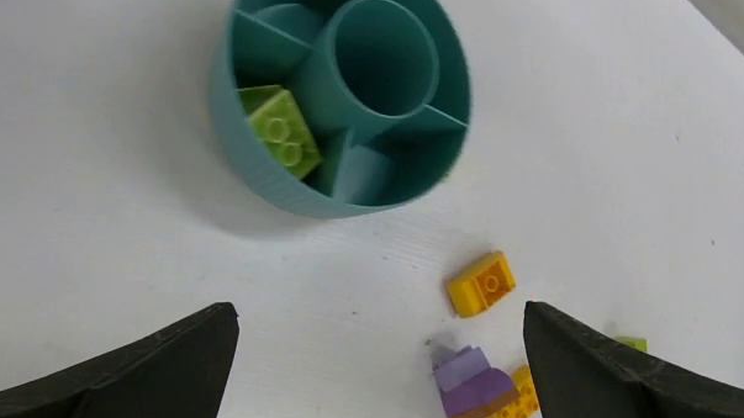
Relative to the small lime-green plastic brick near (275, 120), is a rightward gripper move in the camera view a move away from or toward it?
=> Away from
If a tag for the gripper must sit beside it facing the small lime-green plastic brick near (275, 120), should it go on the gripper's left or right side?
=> Left
